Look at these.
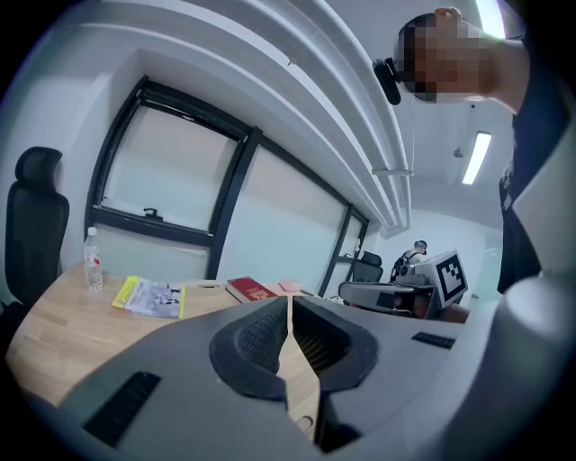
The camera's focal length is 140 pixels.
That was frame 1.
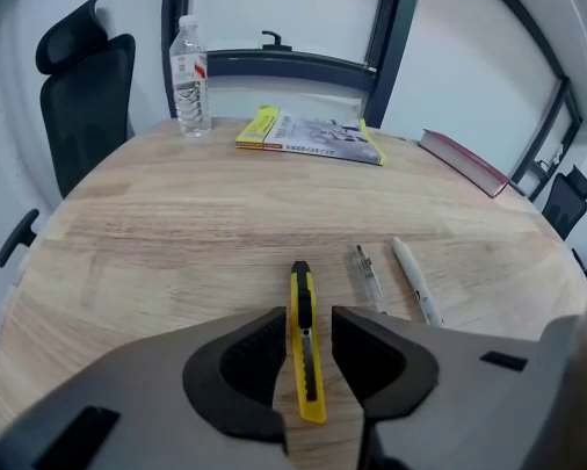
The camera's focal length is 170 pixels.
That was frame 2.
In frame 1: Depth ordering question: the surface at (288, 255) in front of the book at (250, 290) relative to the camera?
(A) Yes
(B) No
B

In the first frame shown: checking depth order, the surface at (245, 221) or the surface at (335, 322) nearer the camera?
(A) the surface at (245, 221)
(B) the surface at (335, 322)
B

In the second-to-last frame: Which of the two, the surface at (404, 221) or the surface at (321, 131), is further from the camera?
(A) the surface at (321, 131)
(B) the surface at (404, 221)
B

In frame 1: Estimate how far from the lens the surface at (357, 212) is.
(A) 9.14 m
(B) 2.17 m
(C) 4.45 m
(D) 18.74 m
B

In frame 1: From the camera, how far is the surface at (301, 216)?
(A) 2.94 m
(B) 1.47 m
B

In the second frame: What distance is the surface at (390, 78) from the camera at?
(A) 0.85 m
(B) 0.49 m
B

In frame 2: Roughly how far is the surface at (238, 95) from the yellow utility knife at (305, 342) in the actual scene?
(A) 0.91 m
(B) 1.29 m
A

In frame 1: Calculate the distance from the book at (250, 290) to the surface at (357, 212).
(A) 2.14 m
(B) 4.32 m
A

